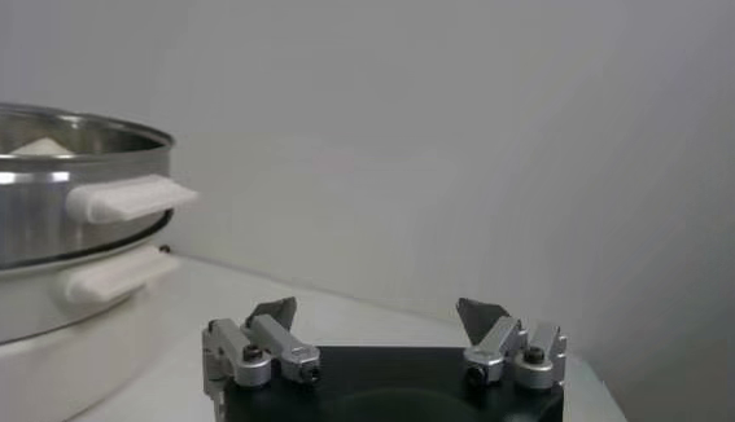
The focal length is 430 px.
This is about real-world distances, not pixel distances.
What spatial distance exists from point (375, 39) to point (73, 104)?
49.9cm

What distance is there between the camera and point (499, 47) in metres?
0.530

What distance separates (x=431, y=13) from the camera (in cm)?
53.8

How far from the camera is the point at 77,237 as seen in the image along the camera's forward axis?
295 mm

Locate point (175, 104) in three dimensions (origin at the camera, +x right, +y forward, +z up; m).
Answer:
(-0.292, 0.635, 0.163)

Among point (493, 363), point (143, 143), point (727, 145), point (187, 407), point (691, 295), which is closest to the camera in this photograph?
point (493, 363)

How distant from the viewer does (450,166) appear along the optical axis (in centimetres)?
57.5

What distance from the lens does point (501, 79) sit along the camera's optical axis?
21.20 inches

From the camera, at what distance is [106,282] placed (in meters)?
0.298

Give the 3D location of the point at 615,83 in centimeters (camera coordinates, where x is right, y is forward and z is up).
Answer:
(29.8, 51.3, 15.4)

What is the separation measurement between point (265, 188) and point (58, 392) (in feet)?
1.210

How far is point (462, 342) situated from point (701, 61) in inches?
17.44

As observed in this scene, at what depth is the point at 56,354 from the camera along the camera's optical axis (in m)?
0.309

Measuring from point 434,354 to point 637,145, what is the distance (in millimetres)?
488

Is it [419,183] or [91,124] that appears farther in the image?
[419,183]

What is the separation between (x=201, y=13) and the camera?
0.598 m

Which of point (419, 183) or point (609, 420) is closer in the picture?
point (609, 420)

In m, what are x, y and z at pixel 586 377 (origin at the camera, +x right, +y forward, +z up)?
(0.281, 0.550, -0.214)

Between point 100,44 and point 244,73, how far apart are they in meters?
0.242

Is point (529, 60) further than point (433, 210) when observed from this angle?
No

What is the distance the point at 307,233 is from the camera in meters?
0.636

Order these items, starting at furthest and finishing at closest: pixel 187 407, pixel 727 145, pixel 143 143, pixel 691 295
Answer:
pixel 691 295
pixel 727 145
pixel 143 143
pixel 187 407

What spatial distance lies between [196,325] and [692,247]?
61.8 centimetres
